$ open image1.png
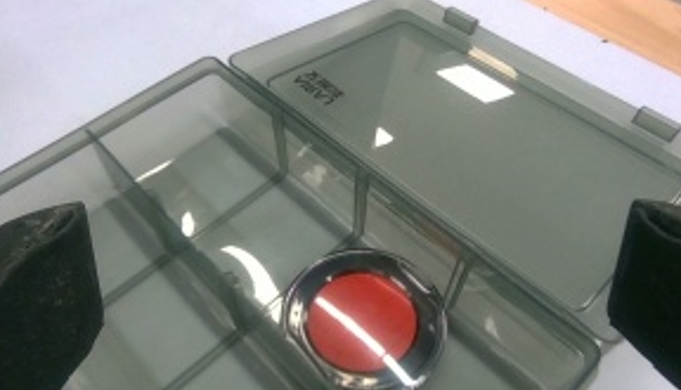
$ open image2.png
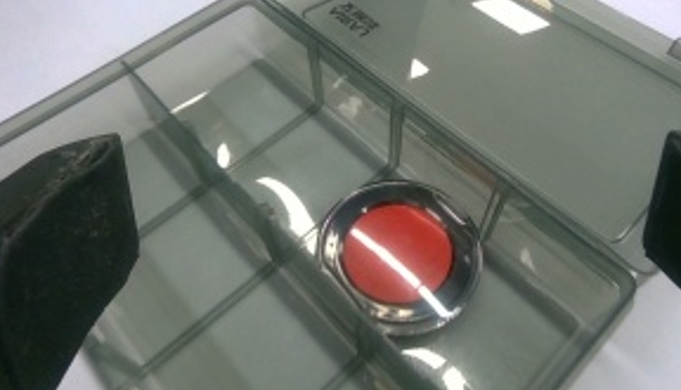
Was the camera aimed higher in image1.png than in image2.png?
yes
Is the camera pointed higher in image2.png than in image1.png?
no
